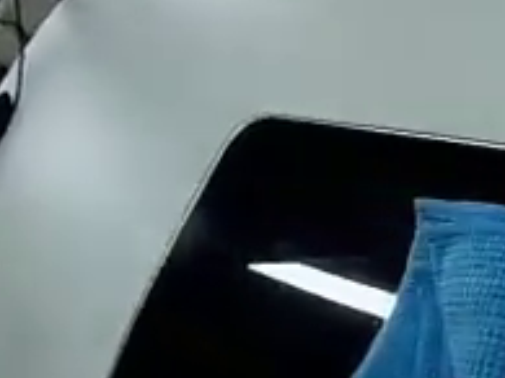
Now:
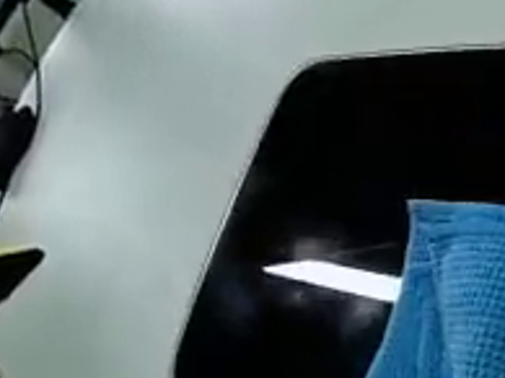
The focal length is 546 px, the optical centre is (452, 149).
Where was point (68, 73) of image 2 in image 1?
[48, 65]
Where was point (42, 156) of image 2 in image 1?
[16, 142]
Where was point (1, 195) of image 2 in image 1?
out of view
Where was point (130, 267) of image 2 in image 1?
[80, 280]
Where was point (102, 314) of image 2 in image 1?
[50, 321]
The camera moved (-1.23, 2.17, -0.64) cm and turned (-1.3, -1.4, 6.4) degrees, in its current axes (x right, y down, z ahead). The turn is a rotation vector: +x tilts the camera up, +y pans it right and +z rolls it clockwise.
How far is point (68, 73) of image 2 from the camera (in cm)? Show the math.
Same point in image 1: (48, 65)
Lens distortion: too large to triangulate
Estimated depth ≈ 46.5 cm
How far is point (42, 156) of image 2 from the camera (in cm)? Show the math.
Same point in image 1: (16, 142)
Lens distortion: too large to triangulate
Estimated depth ≈ 38.8 cm
